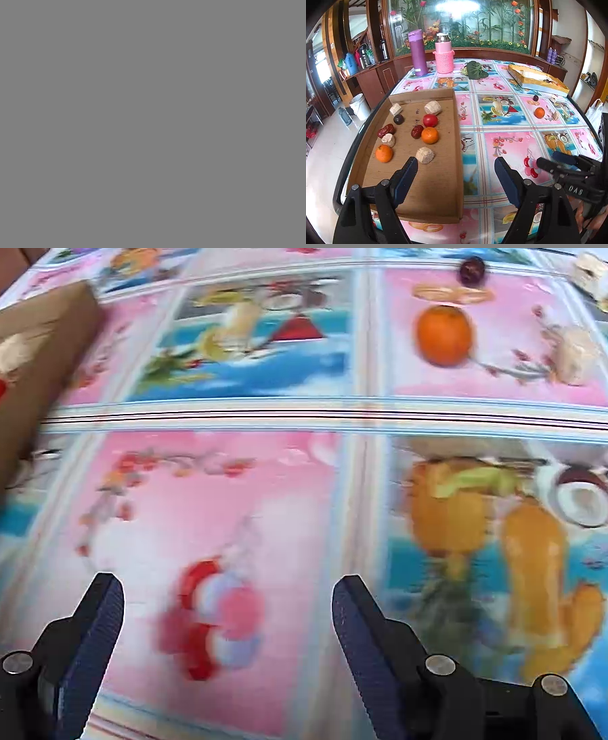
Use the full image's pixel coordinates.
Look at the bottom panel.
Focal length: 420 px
Question: In this picture, how far from the camera is the tabletop near [232, 521]?
Answer: It's roughly 164 millimetres from the lens.

Question: Which has the larger depth value, the dark plum near [472, 269] or the spot at pixel [460, 337]?
Answer: The dark plum near [472, 269] is the more distant one.

Question: What's the z-distance of the loose orange near [443, 334] from the camera?
Answer: Around 183 millimetres.

Question: How far from the camera would you say the spot at pixel [223, 577] is?
Answer: 150 millimetres, roughly.

Question: Depth-wise, which is further back, the spot at pixel [291, 718] or the spot at pixel [166, 612]?
Answer: The spot at pixel [166, 612] is further.

Question: The spot at pixel [520, 404] is how far from the camera?
Answer: 177 millimetres or so.

Question: Camera distance of the spot at pixel [373, 292]?
Answer: Estimated at 242 millimetres.

